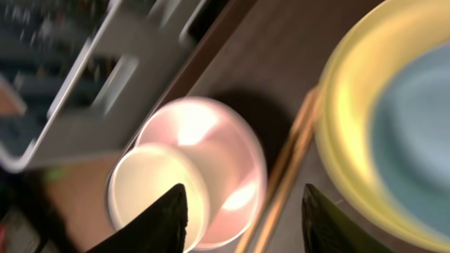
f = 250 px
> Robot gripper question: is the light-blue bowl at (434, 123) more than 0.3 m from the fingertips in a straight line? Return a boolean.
False
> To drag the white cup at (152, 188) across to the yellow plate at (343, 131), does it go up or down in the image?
up
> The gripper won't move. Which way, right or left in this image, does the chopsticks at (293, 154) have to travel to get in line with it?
left
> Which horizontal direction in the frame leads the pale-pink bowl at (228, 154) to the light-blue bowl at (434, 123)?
right
